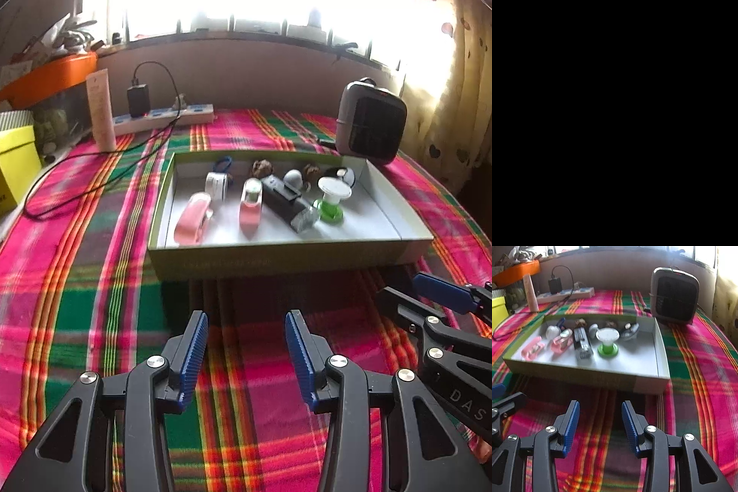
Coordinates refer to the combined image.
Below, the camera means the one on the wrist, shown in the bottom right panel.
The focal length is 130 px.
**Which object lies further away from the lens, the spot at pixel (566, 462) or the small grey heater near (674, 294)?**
small grey heater near (674, 294)

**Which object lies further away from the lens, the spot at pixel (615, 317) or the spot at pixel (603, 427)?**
spot at pixel (615, 317)

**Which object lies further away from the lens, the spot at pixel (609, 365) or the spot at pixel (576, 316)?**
spot at pixel (576, 316)

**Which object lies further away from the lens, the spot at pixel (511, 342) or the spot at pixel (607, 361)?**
spot at pixel (511, 342)

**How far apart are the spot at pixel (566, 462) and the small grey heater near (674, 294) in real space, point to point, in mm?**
348

